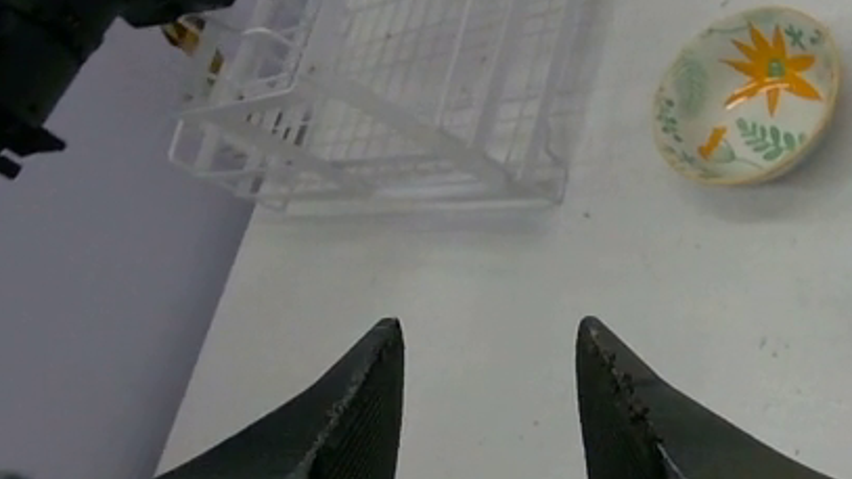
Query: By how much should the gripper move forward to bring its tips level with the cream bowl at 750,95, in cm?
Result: About 32.5 cm along the axis.
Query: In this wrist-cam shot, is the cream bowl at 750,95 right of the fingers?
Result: yes
